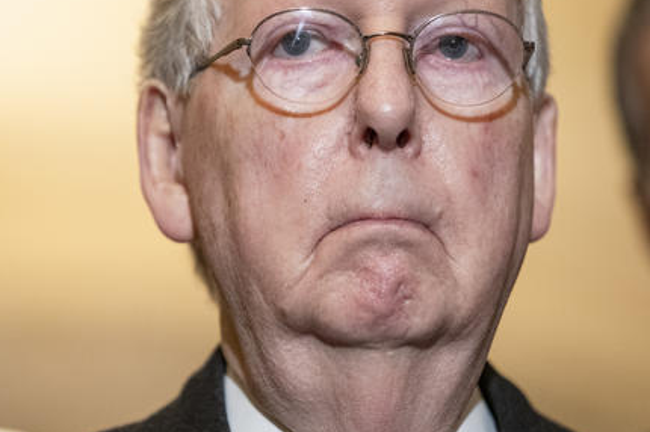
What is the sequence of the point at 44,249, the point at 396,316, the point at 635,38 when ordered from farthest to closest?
the point at 44,249
the point at 635,38
the point at 396,316

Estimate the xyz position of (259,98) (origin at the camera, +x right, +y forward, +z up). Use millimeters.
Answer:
(-96, 2201, 171)

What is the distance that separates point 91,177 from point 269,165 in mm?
4449

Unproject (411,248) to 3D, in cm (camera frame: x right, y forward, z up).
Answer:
(12, 211, -5)

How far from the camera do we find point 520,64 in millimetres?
2317

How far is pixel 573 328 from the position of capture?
653cm

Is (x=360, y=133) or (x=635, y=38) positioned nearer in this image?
(x=360, y=133)

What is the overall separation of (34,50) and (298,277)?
4.60 meters

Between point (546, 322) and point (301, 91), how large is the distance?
4.53 metres

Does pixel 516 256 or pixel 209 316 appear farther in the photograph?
pixel 209 316

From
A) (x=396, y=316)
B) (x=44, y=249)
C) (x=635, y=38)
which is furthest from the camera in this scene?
(x=44, y=249)

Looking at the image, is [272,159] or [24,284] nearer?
[272,159]

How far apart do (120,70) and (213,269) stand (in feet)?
14.5

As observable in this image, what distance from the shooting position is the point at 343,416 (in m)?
2.19

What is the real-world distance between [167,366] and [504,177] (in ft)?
14.4

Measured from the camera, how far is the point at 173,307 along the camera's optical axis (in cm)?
649

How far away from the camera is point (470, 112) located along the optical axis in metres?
2.20

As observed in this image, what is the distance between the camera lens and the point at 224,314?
7.90ft

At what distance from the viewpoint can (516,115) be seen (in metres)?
2.28

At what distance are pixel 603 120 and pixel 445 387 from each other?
4807 mm

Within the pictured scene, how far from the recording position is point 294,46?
2.20m

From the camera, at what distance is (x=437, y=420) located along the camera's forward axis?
2.24 metres

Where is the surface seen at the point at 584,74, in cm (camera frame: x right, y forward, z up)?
(117, 681, 64)
